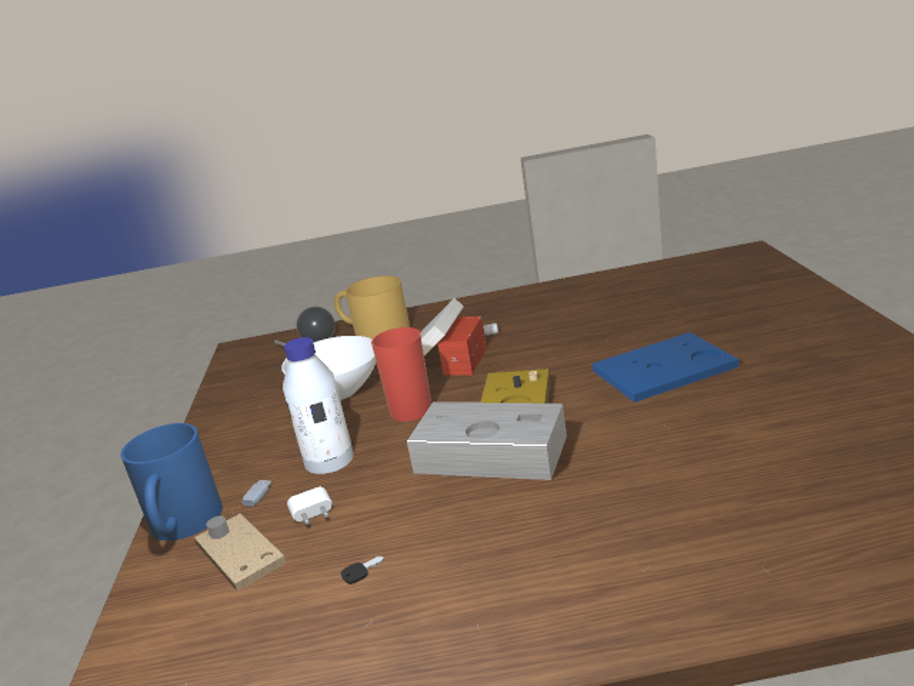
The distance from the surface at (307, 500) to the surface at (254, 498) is 7 centimeters.
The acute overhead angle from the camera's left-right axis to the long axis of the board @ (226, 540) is 52°.
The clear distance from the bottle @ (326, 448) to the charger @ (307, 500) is 5 centimeters.
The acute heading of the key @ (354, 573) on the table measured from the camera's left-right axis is 33°.
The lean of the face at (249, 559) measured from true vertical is 88°.
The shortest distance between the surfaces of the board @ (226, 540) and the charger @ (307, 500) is 3 centimeters.
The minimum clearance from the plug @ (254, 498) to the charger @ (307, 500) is 4 centimeters.
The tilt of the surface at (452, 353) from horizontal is 90°.
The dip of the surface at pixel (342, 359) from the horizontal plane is 51°.
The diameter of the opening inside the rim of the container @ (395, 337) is 5 centimeters.
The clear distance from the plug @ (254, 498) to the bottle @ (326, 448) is 4 centimeters.
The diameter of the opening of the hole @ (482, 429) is 3 centimeters.
